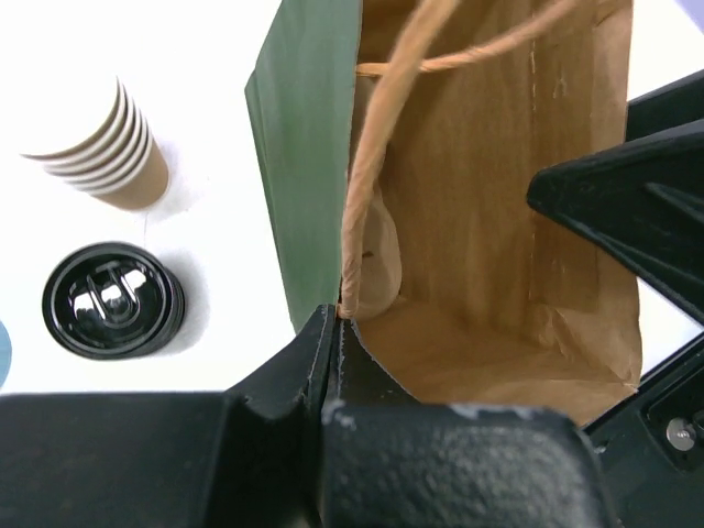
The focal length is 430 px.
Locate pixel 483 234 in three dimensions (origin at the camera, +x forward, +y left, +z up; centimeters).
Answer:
(23.8, -7.4, 1.9)

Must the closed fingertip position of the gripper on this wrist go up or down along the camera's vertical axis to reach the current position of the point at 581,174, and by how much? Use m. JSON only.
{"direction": "up", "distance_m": 0.045}

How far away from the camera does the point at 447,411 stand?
1.28 inches

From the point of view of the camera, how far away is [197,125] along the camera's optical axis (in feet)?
1.430

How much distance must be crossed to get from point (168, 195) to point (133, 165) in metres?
0.101

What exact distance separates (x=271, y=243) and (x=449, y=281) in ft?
0.680

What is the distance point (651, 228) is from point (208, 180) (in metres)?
0.388

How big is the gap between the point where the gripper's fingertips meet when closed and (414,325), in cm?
14.4

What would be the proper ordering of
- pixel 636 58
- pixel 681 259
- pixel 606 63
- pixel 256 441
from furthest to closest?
pixel 636 58 > pixel 606 63 > pixel 681 259 > pixel 256 441

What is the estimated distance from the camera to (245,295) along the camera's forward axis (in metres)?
0.410

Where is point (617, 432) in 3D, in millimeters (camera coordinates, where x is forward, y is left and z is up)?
(417, -261, -160)

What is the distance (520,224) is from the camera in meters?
0.216

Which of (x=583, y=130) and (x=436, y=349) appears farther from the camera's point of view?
(x=436, y=349)

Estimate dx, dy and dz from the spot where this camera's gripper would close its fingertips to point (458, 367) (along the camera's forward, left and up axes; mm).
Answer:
(78, -62, -35)

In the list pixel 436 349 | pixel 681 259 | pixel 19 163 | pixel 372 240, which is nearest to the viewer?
pixel 681 259

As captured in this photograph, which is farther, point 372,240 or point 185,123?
point 185,123

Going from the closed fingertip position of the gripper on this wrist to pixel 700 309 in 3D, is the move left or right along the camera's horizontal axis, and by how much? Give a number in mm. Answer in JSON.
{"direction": "right", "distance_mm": 98}

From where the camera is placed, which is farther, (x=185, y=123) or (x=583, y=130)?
(x=185, y=123)

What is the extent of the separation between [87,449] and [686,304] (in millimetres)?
139

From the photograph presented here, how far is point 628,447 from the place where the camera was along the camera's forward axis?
41.6cm

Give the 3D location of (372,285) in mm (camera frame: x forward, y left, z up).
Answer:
(319, -17, -12)

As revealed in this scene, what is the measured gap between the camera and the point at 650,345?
1.434 ft

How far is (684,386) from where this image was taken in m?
0.425

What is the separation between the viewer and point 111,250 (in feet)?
1.069

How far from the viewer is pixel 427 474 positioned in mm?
30

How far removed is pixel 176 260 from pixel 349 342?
344 millimetres

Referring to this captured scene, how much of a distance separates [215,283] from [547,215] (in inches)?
13.01
